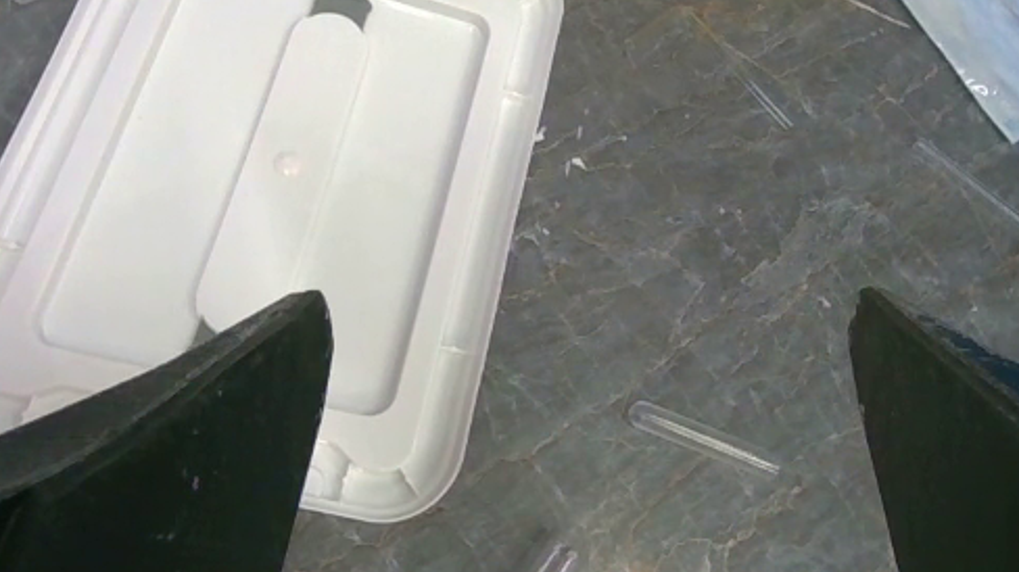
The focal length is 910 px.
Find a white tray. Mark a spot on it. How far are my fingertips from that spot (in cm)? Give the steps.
Where the fingertips would meet: at (589, 314), depth ≈ 14.9 cm
White tray: at (251, 161), depth ≈ 41.9 cm
Ahead = object depth - fingertip depth = 41.9 - 14.9 = 27.0 cm
Right of the fingertips ≈ -16.1 cm
Down from the fingertips ≈ -3.7 cm
Total distance = sqrt(ahead^2 + right^2 + down^2) = sqrt(27.0^2 + (-16.1)^2 + (-3.7)^2) = 31.7 cm
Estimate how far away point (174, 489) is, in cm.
9.4
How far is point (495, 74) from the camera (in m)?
0.462
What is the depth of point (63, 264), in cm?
38.2
